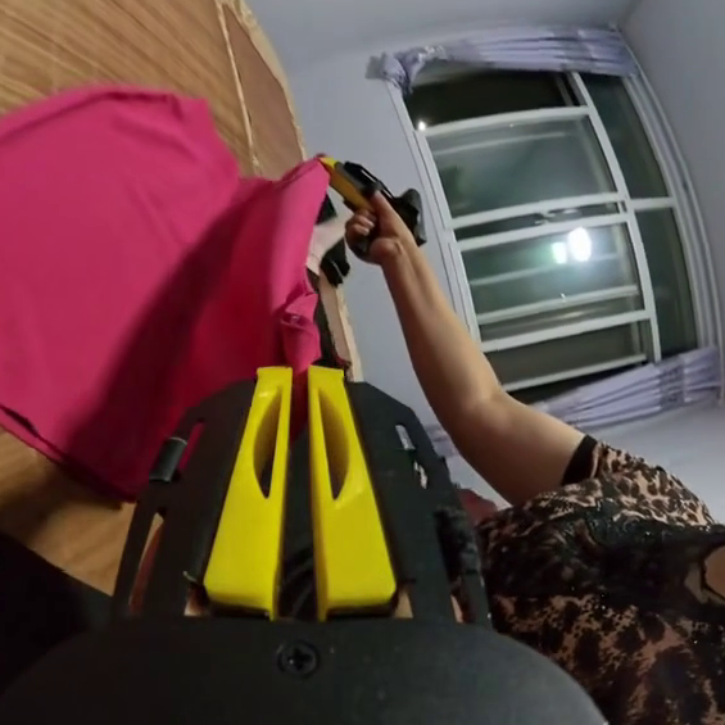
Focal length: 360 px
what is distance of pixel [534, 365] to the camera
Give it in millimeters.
3815 mm
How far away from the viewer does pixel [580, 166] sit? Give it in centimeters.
346.1 cm
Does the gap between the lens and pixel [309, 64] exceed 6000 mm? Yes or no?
no
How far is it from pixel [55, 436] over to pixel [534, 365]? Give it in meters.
4.172 m
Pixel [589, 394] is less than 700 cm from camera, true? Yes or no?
yes
